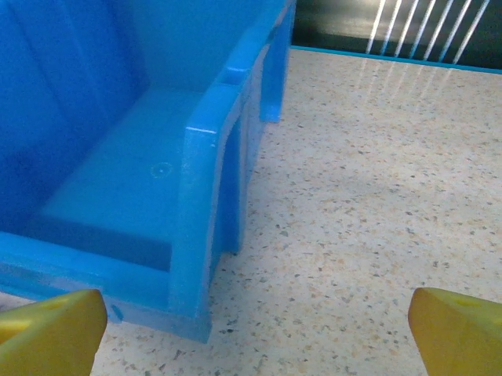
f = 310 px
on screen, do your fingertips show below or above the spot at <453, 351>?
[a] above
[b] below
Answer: a
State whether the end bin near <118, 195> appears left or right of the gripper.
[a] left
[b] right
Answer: a
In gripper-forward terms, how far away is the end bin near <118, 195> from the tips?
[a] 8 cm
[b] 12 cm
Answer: b
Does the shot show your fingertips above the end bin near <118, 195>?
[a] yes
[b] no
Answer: b
